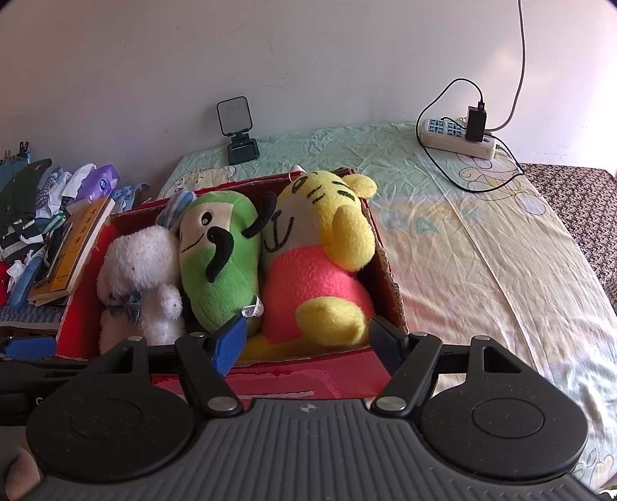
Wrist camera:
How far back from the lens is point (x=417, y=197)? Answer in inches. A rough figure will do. 17
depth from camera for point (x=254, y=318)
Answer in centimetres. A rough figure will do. 20
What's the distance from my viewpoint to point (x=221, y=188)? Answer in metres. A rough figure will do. 0.29
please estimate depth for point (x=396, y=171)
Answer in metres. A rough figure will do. 0.50
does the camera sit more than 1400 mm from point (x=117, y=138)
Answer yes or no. no
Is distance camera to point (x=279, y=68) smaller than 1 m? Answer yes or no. yes
